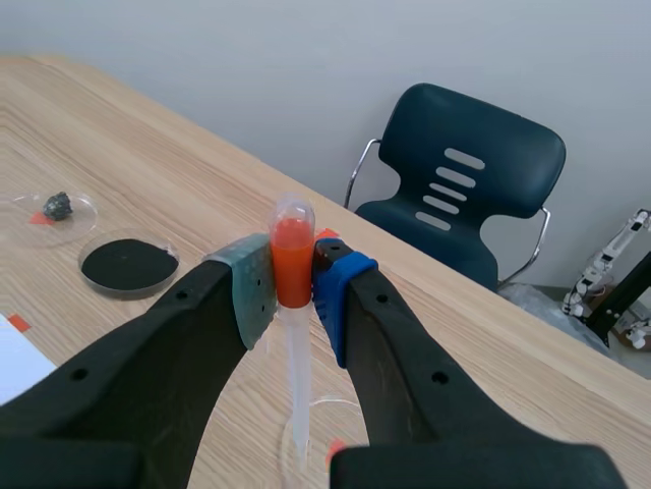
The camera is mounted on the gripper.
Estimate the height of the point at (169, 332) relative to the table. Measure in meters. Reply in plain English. Relative to the table, the height of the point at (169, 332) is 0.237 metres.
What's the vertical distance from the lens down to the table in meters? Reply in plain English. The camera is 0.298 metres above the table.
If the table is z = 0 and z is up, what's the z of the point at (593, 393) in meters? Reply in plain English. Relative to the table, the height of the point at (593, 393) is 0.000 metres.
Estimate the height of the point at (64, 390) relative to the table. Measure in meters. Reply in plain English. The point at (64, 390) is 0.239 metres above the table.
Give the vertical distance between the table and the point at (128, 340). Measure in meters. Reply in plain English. Relative to the table, the height of the point at (128, 340) is 0.238 metres.
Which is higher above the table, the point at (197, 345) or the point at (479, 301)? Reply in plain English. Of the point at (197, 345) and the point at (479, 301), the point at (197, 345) is higher.
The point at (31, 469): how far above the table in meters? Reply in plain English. The point at (31, 469) is 0.245 metres above the table.
